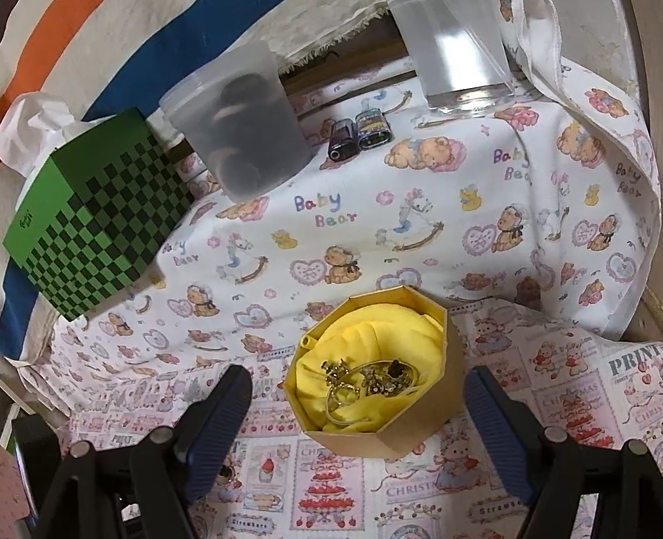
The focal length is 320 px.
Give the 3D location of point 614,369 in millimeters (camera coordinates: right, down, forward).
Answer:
(195, 68, 147)

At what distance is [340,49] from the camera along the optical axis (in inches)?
11.89

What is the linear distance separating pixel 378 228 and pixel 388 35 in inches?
9.17

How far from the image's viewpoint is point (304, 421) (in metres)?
0.19

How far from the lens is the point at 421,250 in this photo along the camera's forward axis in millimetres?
218

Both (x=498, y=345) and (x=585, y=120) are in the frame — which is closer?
(x=585, y=120)

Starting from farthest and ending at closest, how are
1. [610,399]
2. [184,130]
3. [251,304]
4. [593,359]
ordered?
1. [251,304]
2. [184,130]
3. [593,359]
4. [610,399]

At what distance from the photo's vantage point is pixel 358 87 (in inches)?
10.13

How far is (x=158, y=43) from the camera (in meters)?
0.21

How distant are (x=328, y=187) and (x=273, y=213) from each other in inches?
1.65

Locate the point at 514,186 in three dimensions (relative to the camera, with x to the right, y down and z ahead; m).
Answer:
(0.124, -0.058, 0.188)

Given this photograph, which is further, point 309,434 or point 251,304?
point 251,304

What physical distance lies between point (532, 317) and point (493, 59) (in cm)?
19.8

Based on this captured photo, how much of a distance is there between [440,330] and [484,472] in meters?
0.10

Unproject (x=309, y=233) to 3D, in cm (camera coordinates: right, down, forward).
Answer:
(-1.5, -2.5, 22.1)

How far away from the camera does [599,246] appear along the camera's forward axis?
203 millimetres

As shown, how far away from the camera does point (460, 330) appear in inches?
9.38

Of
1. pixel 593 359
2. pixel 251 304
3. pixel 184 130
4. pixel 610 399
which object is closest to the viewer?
pixel 610 399

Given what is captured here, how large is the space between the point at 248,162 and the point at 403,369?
0.18 metres

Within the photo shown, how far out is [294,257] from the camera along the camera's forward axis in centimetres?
24.1

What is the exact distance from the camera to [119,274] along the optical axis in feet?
0.76

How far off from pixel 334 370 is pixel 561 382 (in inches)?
6.53

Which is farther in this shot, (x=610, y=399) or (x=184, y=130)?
(x=184, y=130)
